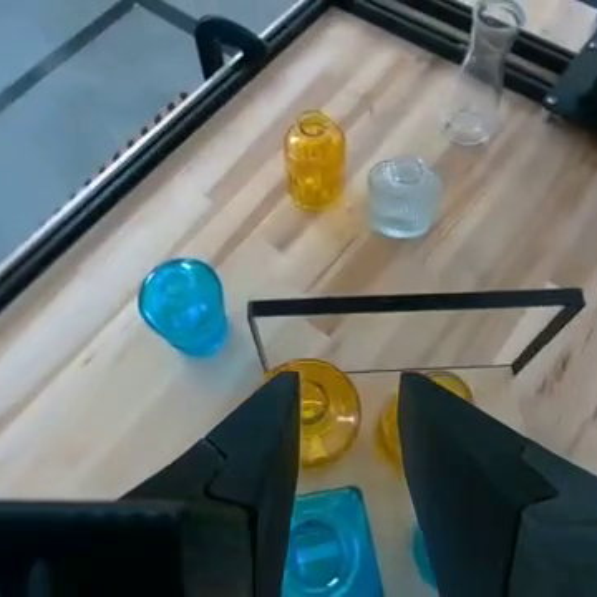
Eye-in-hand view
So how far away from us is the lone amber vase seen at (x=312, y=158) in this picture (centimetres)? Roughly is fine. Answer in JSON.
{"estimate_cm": 50}
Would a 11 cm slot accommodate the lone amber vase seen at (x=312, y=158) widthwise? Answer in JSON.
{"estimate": true}
